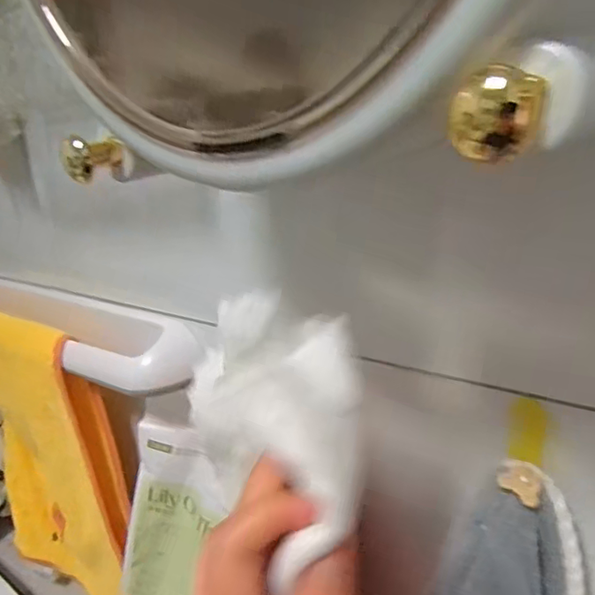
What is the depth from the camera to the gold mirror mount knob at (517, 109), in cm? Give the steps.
Edges: (447, 137), (587, 75)
Physical size across the line of sight ≈ 3.2 cm
Size in pixels = √((587 − 447)² + (137 − 75)²) = 153 px
Focal length ≈ 570 px
Distance = focal length × physical size ÷ size in pixels = 570 × 3.2 ÷ 153 = 11.9 cm
